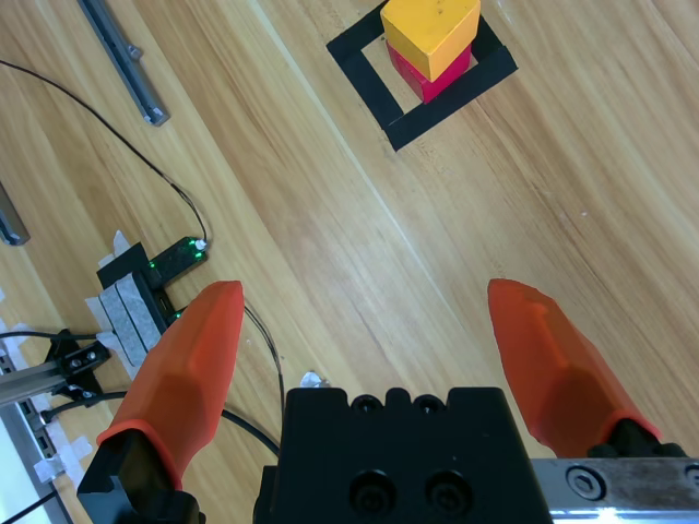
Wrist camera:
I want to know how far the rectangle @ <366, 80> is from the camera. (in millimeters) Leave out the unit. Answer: 326
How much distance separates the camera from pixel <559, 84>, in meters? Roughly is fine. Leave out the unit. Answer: 0.29
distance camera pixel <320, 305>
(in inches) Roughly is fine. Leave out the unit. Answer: 13
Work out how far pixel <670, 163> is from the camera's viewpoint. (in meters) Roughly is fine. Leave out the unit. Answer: 0.28
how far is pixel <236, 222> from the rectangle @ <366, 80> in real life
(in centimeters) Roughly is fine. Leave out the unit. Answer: 15
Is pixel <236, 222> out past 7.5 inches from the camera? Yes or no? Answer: Yes.
